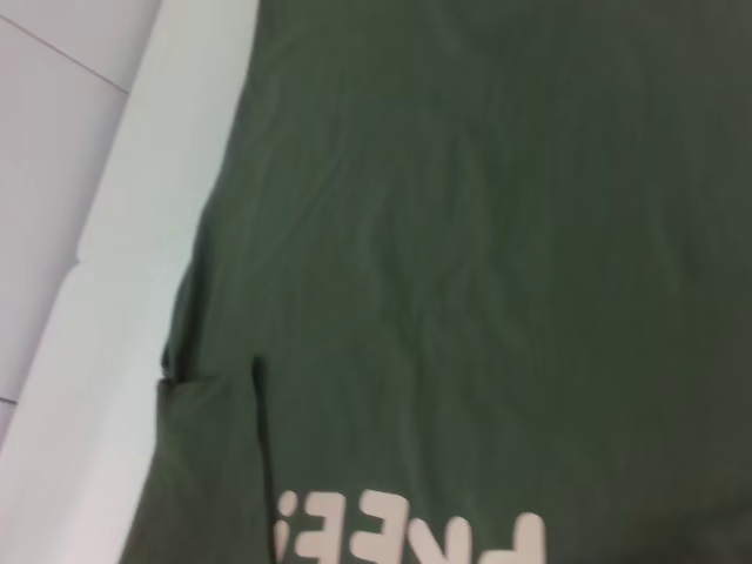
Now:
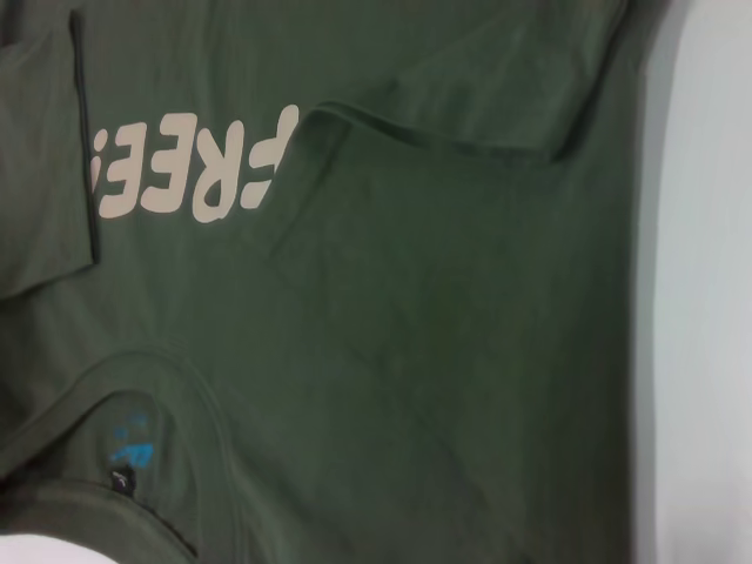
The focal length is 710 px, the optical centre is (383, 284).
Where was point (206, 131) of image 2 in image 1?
[420, 521]
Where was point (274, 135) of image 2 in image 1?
[510, 547]
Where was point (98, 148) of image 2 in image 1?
[284, 512]
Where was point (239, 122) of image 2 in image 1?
[461, 520]
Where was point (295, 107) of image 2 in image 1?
[539, 519]
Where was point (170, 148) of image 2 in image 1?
[375, 532]
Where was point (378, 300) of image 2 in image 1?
out of view
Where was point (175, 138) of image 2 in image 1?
[380, 521]
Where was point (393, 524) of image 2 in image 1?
out of view
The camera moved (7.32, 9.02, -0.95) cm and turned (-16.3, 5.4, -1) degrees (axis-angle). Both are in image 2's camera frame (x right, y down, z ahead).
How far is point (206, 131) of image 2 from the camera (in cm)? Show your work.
Same point in image 1: (420, 521)
Lens distortion: small
Corrected for the turn = (420, 521) rotated by (16.3, -5.4, 1) degrees = (350, 311)
Shift in y = 311 - 131 = 180 px
Pixels from centre = 311 - 284 = 27 px
Depth = (focal length * move down - pixels from centre * move ahead) / shift = (710 * 9.02 - 27 * (-0.95)) / 180 = (6404.2 - (-25.65)) / 180 = 6429.85 / 180 = 35.7 cm
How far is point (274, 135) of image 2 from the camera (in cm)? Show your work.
Same point in image 1: (510, 547)
Lens distortion: small
Corrected for the turn = (510, 547) rotated by (16.3, -5.4, 1) degrees = (433, 334)
Shift in y = 334 - 135 = 199 px
Pixels from centre = 334 - 284 = 50 px
Depth = (focal length * move down - pixels from centre * move ahead) / shift = (710 * 9.02 - 50 * (-0.95)) / 199 = (6404.2 - (-47.5)) / 199 = 6451.7 / 199 = 32.4 cm
